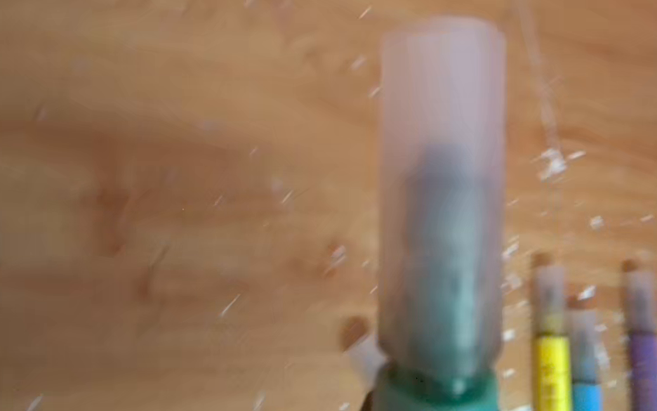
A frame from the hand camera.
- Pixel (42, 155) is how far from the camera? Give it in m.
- Approximately 0.211 m
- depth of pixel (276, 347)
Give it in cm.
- Approximately 21.8 cm
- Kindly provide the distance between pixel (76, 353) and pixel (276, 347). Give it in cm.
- Approximately 7.1 cm
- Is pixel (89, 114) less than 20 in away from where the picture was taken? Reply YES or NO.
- YES
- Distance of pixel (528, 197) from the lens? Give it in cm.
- Approximately 27.4 cm
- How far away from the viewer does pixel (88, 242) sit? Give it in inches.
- Approximately 8.2 in
